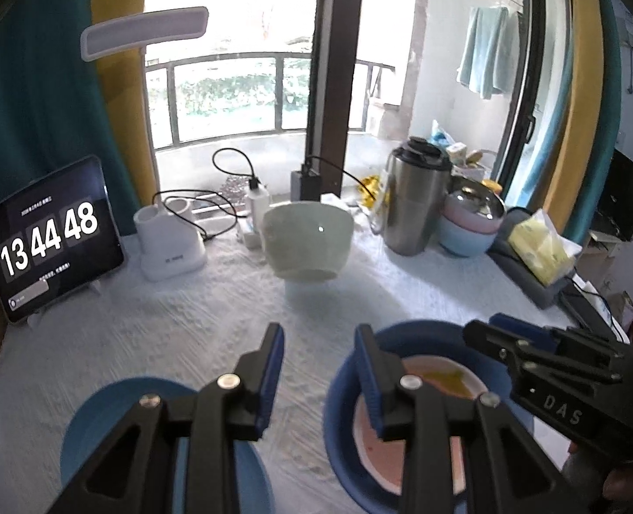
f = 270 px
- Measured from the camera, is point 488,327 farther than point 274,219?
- No.
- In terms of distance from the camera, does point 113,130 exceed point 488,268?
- No.
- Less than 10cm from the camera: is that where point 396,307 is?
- No.
